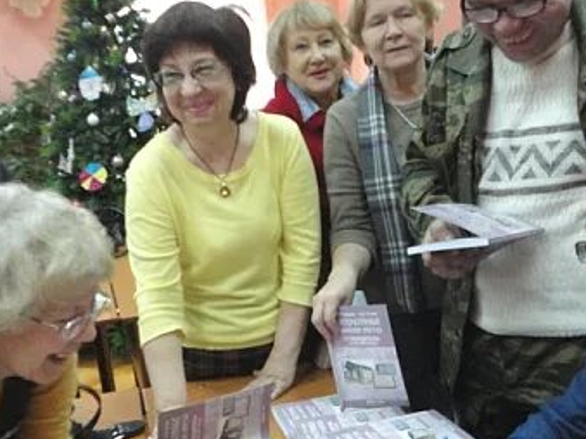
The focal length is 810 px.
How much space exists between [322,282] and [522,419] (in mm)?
633

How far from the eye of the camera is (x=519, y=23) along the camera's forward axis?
1.48 meters

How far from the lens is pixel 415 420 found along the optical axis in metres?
1.52

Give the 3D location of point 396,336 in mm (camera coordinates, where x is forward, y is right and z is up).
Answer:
(1915, 250, -281)

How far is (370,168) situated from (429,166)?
0.23 m

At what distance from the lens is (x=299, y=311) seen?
6.19ft

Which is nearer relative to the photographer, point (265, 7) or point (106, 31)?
point (106, 31)

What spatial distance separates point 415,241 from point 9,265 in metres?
1.04

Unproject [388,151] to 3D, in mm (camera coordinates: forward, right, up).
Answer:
(2004, 238, 170)

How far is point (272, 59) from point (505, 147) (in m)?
1.25

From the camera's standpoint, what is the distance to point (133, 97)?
445 cm

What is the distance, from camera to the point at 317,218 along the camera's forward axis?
6.37ft

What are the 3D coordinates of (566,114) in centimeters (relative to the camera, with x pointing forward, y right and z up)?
(155, 53, 20)

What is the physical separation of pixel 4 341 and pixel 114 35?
343 cm

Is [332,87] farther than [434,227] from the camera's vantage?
Yes

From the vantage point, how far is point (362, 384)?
164 cm

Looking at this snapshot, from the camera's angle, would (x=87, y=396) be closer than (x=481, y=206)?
No

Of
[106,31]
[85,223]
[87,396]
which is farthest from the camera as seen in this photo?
[106,31]

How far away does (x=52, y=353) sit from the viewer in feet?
4.31

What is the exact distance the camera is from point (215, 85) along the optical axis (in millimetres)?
1816

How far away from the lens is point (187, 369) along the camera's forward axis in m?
1.93

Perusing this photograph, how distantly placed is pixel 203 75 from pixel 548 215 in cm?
80

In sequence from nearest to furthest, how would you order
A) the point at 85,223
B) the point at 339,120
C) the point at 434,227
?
1. the point at 85,223
2. the point at 434,227
3. the point at 339,120
